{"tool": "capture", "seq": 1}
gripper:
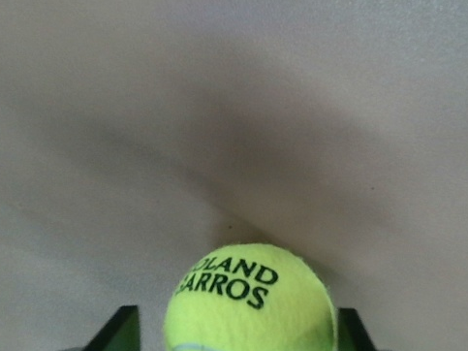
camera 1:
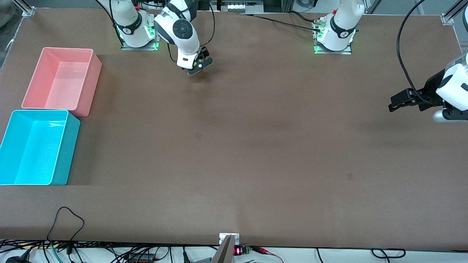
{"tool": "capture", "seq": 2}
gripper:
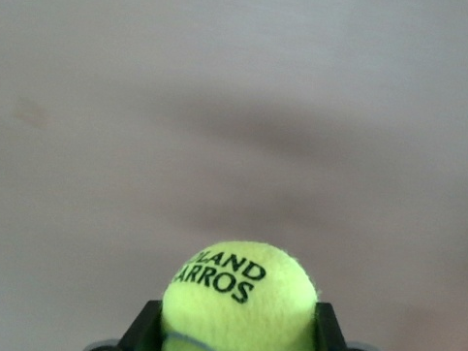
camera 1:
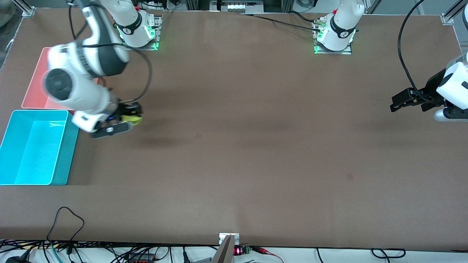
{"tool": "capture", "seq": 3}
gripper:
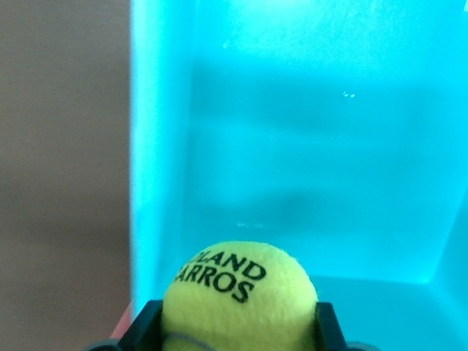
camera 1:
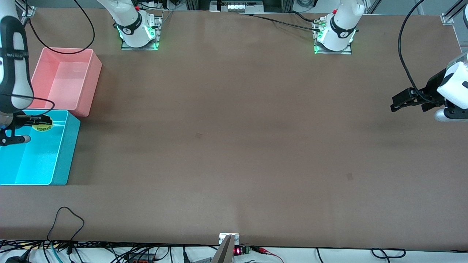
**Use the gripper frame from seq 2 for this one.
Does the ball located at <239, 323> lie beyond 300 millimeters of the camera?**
No.

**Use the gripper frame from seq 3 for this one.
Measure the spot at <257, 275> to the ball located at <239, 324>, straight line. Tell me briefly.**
About 17 millimeters.

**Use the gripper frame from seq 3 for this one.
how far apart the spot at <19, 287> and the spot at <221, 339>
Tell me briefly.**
~275 millimeters

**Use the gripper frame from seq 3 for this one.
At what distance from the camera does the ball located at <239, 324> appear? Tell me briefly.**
The depth is 122 millimeters.

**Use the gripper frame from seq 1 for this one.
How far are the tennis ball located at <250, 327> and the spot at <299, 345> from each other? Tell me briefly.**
About 17 millimeters.

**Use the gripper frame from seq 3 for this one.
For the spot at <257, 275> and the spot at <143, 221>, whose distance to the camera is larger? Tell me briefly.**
The farther one is the spot at <143, 221>.

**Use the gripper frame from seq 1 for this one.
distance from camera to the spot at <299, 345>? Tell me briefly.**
Looks like 120 millimeters.

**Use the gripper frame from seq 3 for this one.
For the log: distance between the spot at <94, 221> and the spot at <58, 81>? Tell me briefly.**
Approximately 108 millimeters.

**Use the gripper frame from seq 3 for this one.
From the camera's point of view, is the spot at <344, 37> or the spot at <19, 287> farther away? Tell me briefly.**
Looks like the spot at <19, 287>.

